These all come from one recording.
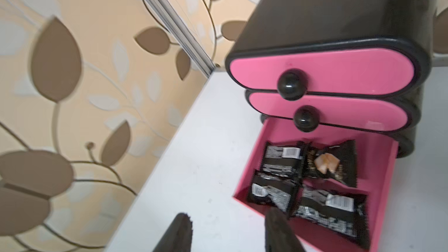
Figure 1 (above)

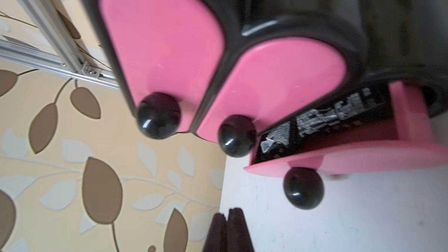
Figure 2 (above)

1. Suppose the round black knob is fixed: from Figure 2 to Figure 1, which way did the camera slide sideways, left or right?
left
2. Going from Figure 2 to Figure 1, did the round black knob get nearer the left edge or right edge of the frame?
right edge
